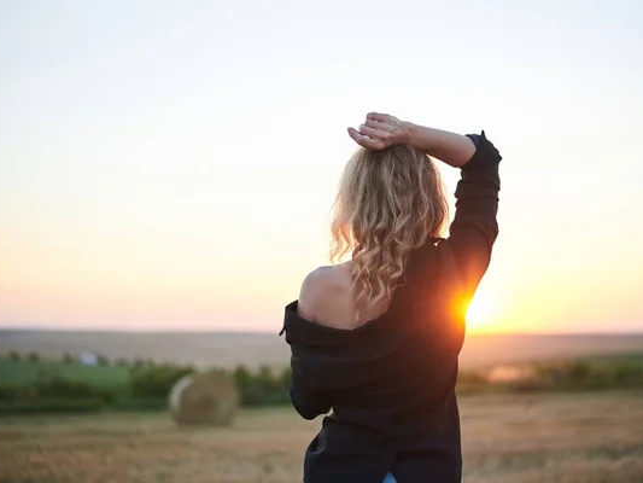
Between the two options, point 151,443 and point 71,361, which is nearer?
point 151,443

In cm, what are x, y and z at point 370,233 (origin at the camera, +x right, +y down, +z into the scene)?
(13, -2, 245)

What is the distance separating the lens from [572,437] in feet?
40.4

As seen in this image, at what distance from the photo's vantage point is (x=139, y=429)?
13.7 m

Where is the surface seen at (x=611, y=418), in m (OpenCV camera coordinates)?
(4.32, 2.64, 14.43)

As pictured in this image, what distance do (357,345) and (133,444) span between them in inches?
404

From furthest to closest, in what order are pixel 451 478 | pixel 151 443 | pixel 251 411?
1. pixel 251 411
2. pixel 151 443
3. pixel 451 478

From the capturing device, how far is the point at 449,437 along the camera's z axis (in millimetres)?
2458

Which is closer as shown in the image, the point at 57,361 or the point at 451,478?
the point at 451,478

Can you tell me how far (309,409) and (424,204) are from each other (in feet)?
2.04

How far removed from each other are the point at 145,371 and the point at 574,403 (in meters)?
7.31

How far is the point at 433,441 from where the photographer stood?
2.42 metres

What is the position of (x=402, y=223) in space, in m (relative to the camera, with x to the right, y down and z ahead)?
(0.20, -0.04, 2.43)

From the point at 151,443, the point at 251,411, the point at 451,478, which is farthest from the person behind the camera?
the point at 251,411

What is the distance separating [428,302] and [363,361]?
22cm

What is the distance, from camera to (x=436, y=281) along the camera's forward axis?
244 centimetres

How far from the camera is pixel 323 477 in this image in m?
2.43

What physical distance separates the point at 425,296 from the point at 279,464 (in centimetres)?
841

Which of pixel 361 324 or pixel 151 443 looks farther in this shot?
pixel 151 443

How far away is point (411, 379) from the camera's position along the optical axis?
2.40 m

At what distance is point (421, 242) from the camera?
8.12ft

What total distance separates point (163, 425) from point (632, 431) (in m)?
6.61

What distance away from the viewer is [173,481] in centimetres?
961
